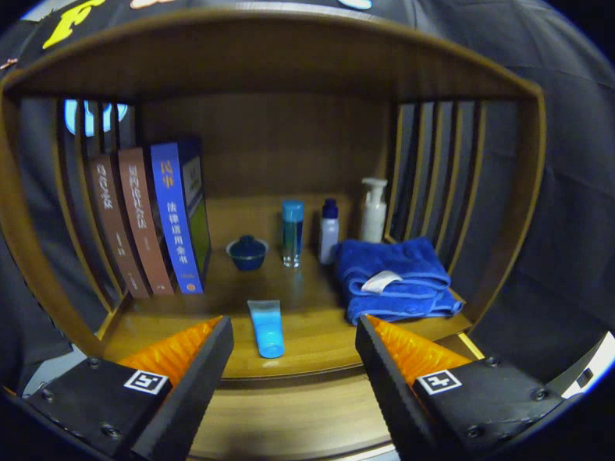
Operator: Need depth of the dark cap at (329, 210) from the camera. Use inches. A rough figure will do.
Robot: 18 inches
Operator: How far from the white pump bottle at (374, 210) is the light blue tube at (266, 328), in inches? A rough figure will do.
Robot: 12 inches
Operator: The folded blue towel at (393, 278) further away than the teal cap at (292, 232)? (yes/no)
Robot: No
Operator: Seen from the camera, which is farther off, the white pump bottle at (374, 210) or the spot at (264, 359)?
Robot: The white pump bottle at (374, 210)
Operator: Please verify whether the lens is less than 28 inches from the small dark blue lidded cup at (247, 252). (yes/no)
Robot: Yes
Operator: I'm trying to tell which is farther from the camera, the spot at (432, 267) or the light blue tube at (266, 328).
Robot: The spot at (432, 267)
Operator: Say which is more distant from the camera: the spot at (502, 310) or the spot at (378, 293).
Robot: The spot at (502, 310)
